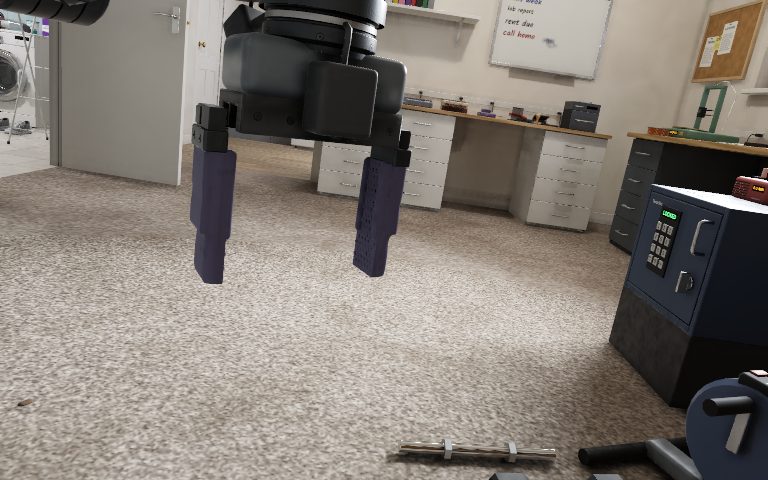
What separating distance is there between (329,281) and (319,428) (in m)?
0.984

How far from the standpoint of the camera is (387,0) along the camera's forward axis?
390.1 cm

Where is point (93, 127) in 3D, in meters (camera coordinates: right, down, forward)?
(-1.844, -0.714, 3.429)

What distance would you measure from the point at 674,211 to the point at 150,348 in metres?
1.556

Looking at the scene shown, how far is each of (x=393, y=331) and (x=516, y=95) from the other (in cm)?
307.1

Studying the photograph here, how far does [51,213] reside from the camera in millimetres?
2491

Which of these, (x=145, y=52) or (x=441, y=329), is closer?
(x=441, y=329)

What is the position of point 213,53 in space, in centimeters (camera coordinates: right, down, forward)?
(-193.9, -212.1, 614.2)

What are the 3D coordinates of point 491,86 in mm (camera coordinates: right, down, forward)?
(848, -1211, 4261)

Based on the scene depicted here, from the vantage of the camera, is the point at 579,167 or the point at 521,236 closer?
the point at 521,236

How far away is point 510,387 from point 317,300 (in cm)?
75.1

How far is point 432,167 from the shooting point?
383.4 cm

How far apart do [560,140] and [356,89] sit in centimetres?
377.4

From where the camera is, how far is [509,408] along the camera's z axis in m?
1.398

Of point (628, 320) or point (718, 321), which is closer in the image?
point (718, 321)

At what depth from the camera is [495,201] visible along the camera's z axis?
447.4 centimetres

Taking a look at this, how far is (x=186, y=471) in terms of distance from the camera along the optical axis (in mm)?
1006

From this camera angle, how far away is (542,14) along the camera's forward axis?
13.510 feet

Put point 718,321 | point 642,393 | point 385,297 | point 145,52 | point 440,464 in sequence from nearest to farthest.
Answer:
1. point 440,464
2. point 718,321
3. point 642,393
4. point 385,297
5. point 145,52

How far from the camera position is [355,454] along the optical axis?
3.695 feet

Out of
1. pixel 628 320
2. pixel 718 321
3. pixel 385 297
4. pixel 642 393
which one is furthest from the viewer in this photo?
pixel 385 297

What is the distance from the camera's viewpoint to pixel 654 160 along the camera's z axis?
10.781ft

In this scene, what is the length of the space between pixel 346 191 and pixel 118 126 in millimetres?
1529
